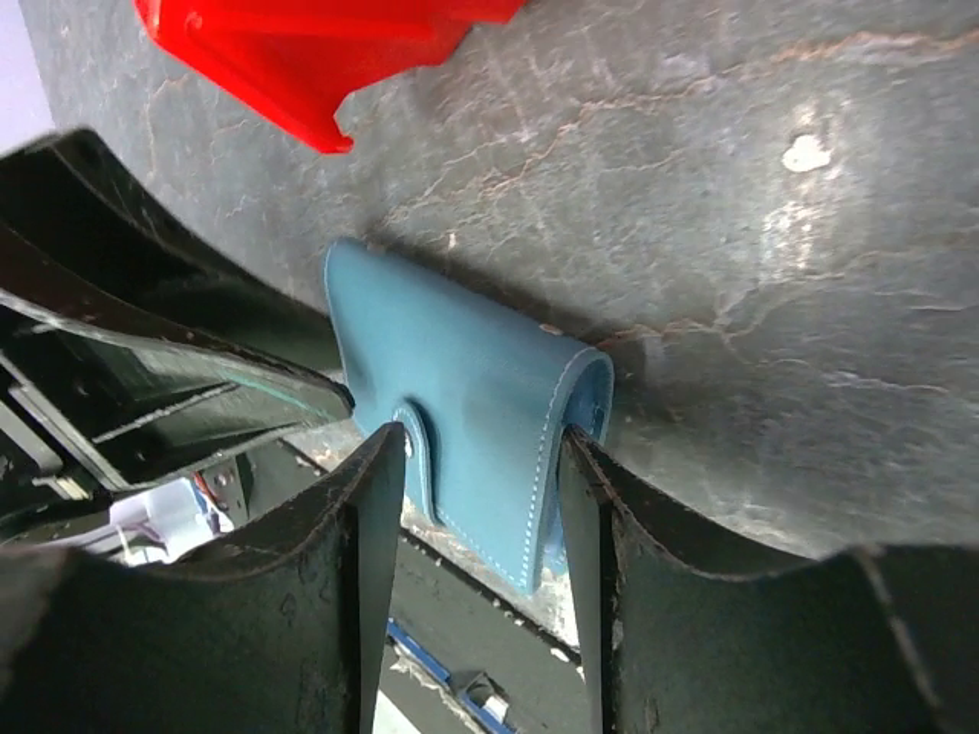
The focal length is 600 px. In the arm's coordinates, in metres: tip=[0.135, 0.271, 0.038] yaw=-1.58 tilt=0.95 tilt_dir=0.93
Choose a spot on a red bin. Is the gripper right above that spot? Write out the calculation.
Red bin: at (291, 57)
Going straight down, the gripper lands at: (499, 430)
Error right in the picture ≈ -0.026 m
Error up in the picture ≈ 0.086 m
Picture right, in the arm's axes = (cos(yaw), sin(yaw)) = (cos(-1.58), sin(-1.58)) = (-0.009, -1.000)
Picture up, in the arm's axes = (-sin(yaw), cos(yaw)) = (1.000, -0.009)
Move = error right × picture right + error up × picture up = -0.026 × (-0.009, -1.000) + 0.086 × (1.000, -0.009) = (0.086, 0.025) m
Goal = tip + move = (0.135, 0.271) + (0.086, 0.025) = (0.221, 0.296) m
Distance to move = √(0.086² + 0.025²) = 0.090 m
Lined up (within 0.02 m)? 0.090 ≥ 0.02, so no
